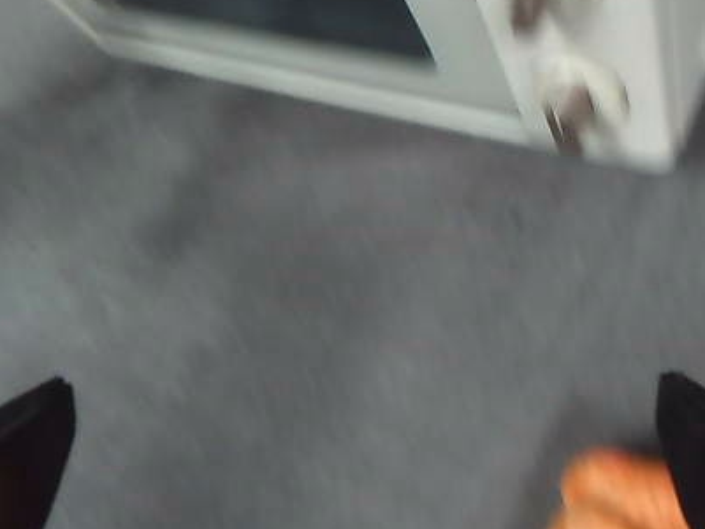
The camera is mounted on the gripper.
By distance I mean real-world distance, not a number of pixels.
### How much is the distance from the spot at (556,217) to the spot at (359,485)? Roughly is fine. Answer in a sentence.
A straight line from the spot at (556,217) to the spot at (359,485) would be 15 centimetres long.

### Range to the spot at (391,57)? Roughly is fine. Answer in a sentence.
In this image, the depth of the spot at (391,57) is roughly 36 centimetres.

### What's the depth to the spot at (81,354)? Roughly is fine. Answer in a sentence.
The spot at (81,354) appears at a camera distance of 44 centimetres.

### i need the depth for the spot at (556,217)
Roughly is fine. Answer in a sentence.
As far as I can tell, the spot at (556,217) is 37 centimetres from the camera.

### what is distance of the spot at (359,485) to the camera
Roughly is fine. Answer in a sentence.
Looking through the camera, the spot at (359,485) is about 36 centimetres away.

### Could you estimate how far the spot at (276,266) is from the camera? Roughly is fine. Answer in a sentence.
The camera's distance to the spot at (276,266) comes out to 42 centimetres.

